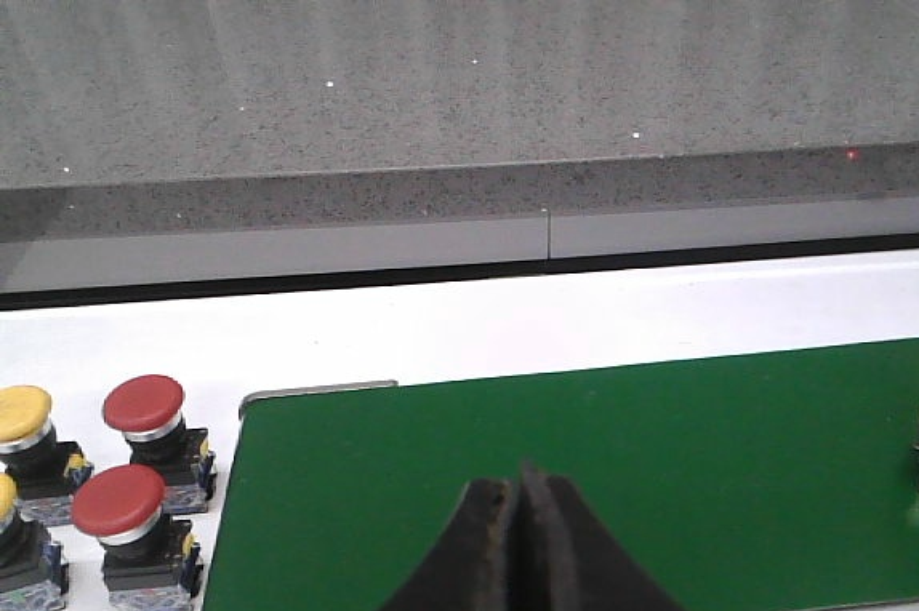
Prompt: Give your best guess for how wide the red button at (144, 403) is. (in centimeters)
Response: 4 cm

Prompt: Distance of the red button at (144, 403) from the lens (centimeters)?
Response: 39 cm

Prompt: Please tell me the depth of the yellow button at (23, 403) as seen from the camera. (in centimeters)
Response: 39 cm

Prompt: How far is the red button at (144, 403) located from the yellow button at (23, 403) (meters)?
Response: 0.06 m

